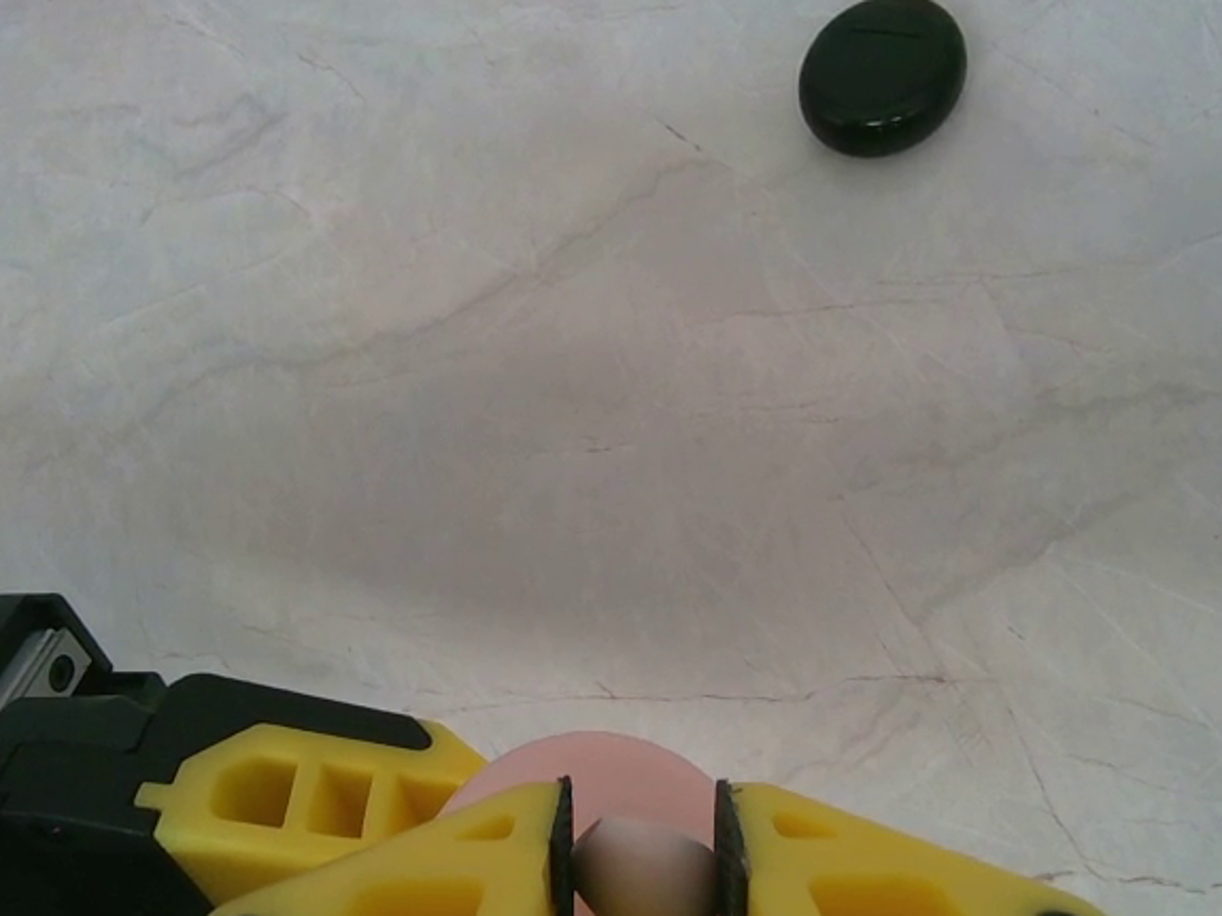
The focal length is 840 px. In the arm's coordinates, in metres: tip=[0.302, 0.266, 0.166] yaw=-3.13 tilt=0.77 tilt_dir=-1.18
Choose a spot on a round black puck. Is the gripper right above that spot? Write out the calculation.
Round black puck: pixel (885, 75)
Spot straight below the gripper: (645, 828)
Error right in the picture ≈ 0.033 m
Error up in the picture ≈ 0.197 m
Picture right, in the arm's axes = (cos(yaw), sin(yaw)) = (cos(-3.13), sin(-3.13)) = (-1.000, -0.012)
Picture up, in the arm's axes = (-sin(yaw), cos(yaw)) = (0.012, -1.000)
Move = error right × picture right + error up × picture up = 0.033 × (-1.000, -0.012) + 0.197 × (0.012, -1.000) = (-0.031, -0.197) m
Goal = tip + move = (0.302, 0.266) + (-0.031, -0.197) = (0.271, 0.069) m
Distance to move = √((-0.031)² + (-0.197)²) = 0.199 m
Lined up (within 0.02 m)? 0.199 ≥ 0.02, so no
